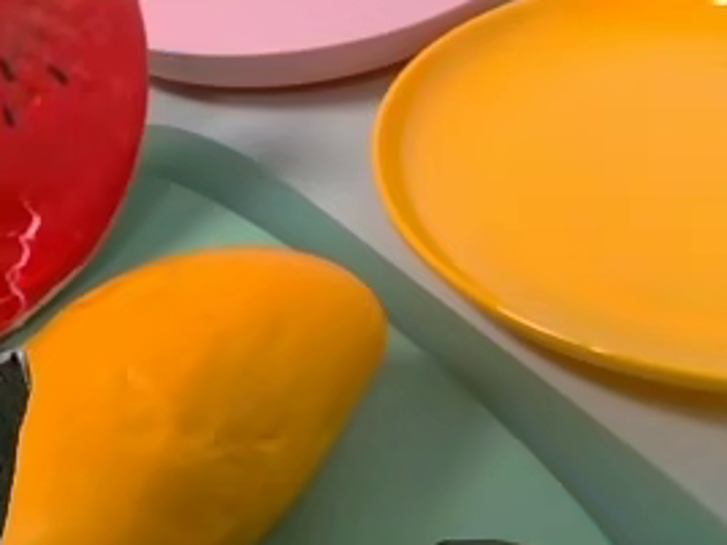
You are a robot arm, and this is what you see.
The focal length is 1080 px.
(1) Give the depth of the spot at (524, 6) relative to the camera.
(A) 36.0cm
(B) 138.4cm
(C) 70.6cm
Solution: A
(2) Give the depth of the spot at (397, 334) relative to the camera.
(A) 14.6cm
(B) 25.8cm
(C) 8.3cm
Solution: B
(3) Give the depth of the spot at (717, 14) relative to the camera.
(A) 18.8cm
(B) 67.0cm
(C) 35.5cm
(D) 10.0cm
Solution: C
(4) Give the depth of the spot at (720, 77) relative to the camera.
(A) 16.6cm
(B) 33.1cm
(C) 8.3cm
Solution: B
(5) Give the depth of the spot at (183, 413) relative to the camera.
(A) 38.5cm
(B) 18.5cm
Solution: B
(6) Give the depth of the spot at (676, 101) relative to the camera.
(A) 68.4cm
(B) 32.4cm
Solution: B
